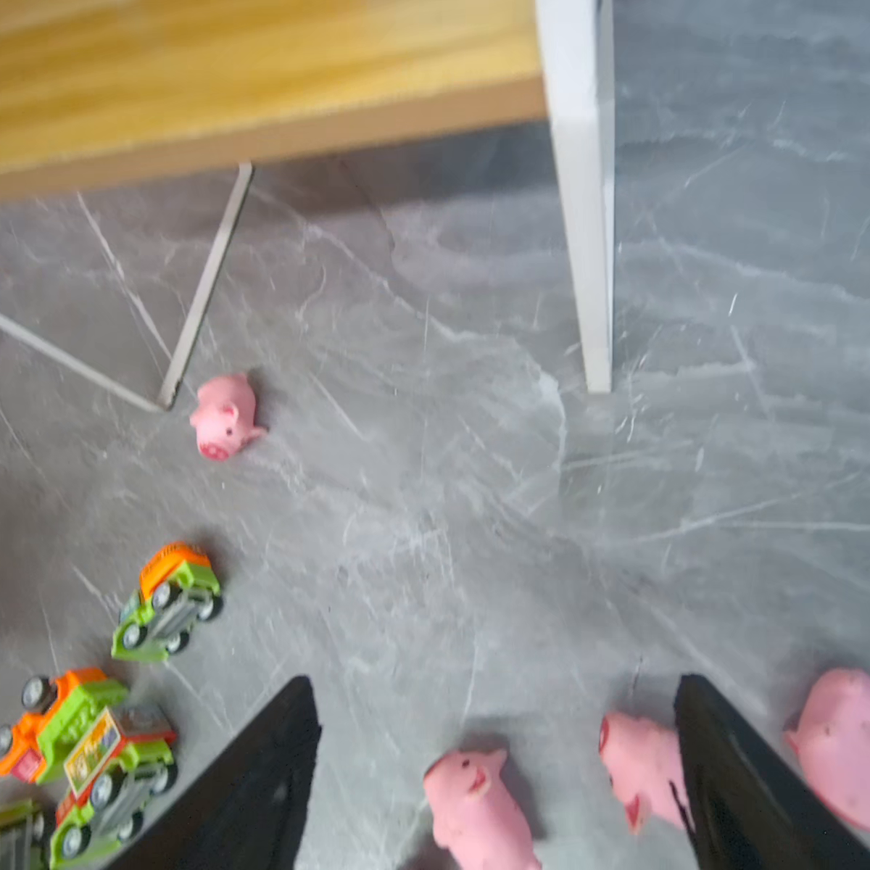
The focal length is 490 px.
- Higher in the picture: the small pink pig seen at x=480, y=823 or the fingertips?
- In the picture, the fingertips appear higher than the small pink pig seen at x=480, y=823.
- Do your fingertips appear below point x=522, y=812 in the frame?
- No.
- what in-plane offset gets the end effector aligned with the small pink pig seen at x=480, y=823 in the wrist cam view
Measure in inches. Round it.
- Needs 0 inches left and 4 inches down to point at the small pink pig seen at x=480, y=823.
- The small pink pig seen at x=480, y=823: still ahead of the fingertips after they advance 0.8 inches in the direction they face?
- Yes
